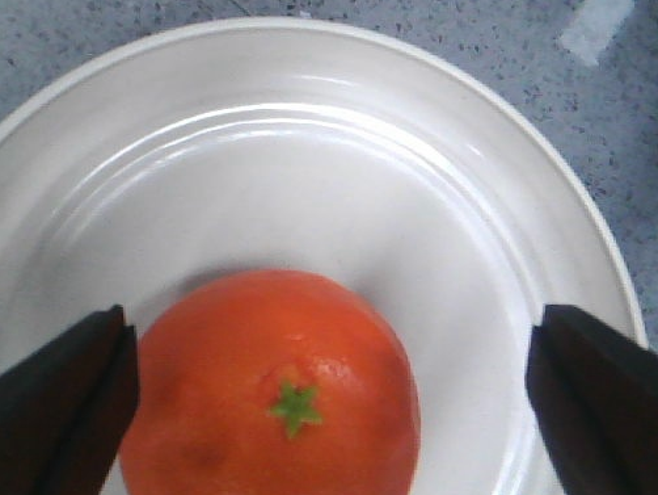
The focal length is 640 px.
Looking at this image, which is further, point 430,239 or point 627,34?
point 627,34

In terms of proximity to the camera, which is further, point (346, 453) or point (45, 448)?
point (346, 453)

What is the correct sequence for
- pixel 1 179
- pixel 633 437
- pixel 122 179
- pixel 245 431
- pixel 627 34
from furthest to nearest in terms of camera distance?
pixel 627 34 → pixel 122 179 → pixel 1 179 → pixel 245 431 → pixel 633 437

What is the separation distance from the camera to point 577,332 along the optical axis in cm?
9.5

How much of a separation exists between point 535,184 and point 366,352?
0.094 metres

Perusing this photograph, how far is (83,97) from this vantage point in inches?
6.51

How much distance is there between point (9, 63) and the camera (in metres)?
0.186

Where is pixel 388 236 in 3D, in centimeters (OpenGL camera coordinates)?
(1.9, 0.3, -20.5)

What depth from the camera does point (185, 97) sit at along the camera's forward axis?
185 mm

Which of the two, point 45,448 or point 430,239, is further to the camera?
point 430,239

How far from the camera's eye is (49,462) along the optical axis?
0.085m

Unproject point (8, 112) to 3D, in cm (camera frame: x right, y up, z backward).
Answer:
(-9.1, 3.9, -18.3)

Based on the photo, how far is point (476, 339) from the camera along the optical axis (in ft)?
0.676

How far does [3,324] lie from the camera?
174mm

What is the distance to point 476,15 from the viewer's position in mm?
227

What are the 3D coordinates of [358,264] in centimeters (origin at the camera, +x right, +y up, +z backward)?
(0.9, -0.5, -20.1)

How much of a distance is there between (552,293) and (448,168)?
0.168 ft

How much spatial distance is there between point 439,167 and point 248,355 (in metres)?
0.105

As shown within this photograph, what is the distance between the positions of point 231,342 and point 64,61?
110 mm

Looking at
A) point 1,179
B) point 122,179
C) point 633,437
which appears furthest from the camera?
point 122,179

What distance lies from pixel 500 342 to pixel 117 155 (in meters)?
0.130

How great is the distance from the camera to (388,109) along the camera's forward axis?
0.661 ft

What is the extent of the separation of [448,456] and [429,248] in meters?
0.062
